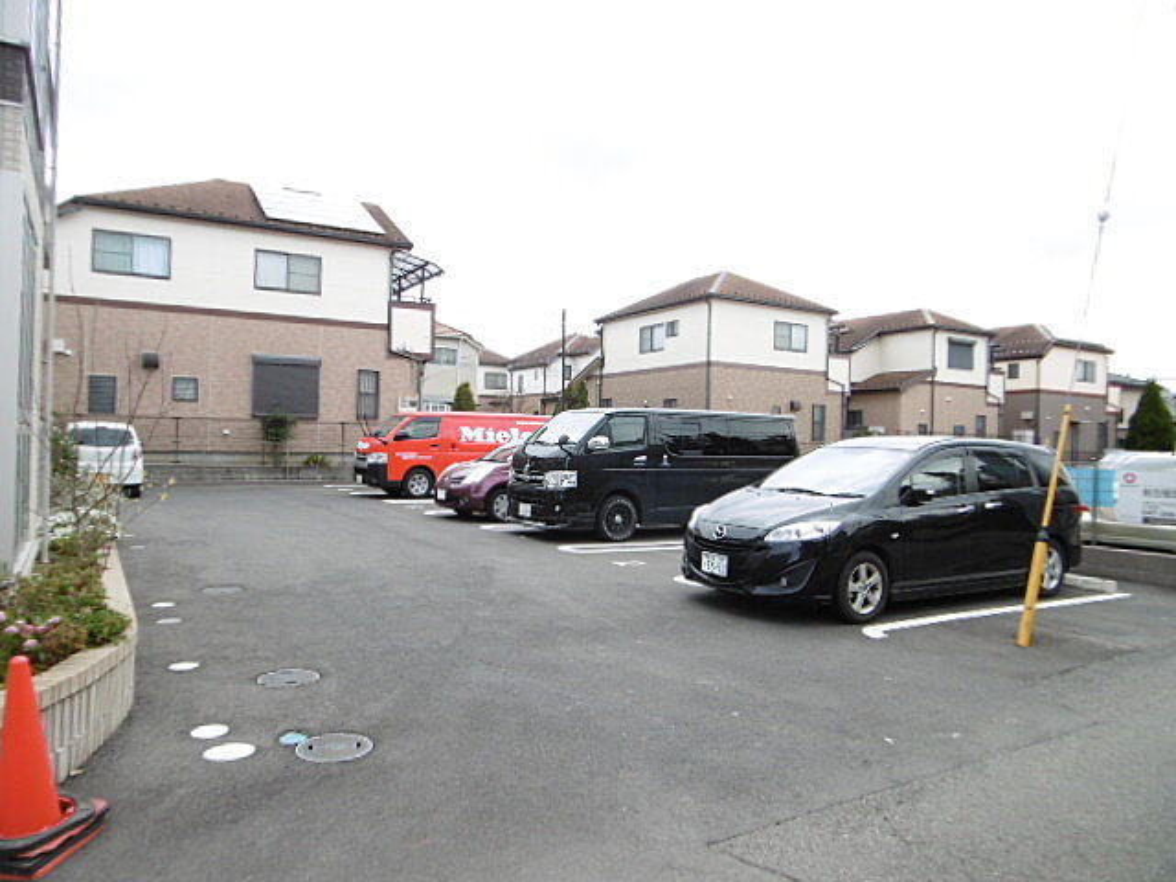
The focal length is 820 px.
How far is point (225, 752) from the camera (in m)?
3.822
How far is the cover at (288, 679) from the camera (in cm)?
487.7
